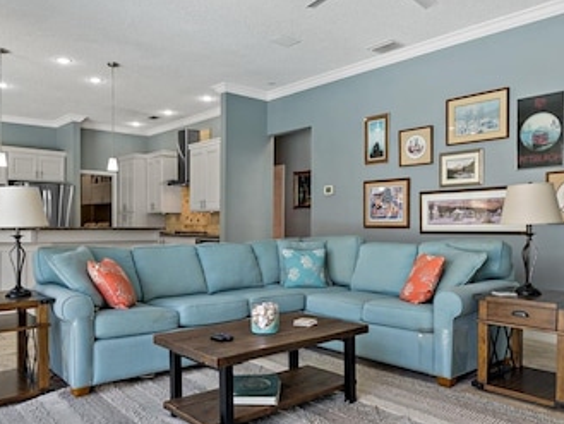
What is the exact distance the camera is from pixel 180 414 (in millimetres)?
2564

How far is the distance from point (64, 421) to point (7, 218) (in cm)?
130

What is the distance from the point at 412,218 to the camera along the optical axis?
5535 millimetres

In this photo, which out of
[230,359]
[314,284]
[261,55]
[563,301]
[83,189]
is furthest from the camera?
[83,189]

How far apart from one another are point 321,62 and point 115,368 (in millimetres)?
4217

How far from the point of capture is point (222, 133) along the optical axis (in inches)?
269

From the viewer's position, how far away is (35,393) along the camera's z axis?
3.00m

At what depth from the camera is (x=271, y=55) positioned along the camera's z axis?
5628 millimetres

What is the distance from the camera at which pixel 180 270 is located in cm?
415

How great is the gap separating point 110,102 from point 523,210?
6355 mm

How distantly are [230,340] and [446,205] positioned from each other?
11.0ft

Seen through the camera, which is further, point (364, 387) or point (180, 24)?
point (180, 24)

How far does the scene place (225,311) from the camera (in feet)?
12.1

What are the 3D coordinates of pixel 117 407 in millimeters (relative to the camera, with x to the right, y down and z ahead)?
(-952, 1128, 2833)

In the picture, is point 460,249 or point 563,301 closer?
point 563,301

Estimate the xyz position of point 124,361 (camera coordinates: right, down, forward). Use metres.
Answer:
(-1.02, 0.97, 3.18)

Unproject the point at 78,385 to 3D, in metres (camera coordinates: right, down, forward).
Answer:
(-1.25, 1.06, 2.99)

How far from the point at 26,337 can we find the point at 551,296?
345cm

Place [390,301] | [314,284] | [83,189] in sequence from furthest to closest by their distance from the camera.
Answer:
[83,189] → [314,284] → [390,301]

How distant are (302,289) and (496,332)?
5.34 ft

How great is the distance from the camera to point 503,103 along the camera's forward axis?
15.9 feet

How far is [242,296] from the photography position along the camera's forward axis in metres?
4.03

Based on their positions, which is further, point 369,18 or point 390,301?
point 369,18
